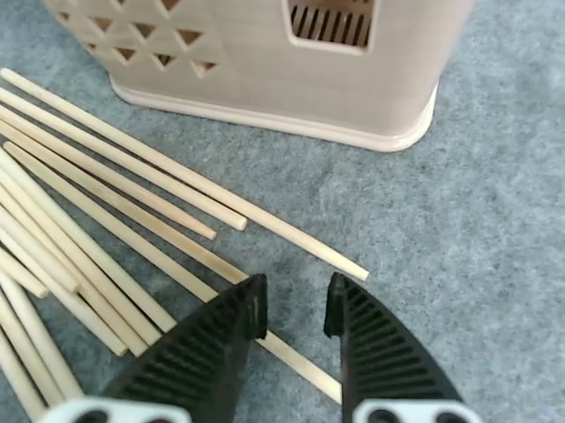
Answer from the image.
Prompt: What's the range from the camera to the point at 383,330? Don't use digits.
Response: ten centimetres

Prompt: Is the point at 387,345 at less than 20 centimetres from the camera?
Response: yes

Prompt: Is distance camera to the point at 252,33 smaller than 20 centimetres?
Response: yes

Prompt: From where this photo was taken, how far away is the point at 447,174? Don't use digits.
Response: sixteen centimetres

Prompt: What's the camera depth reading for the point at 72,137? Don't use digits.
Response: seventeen centimetres

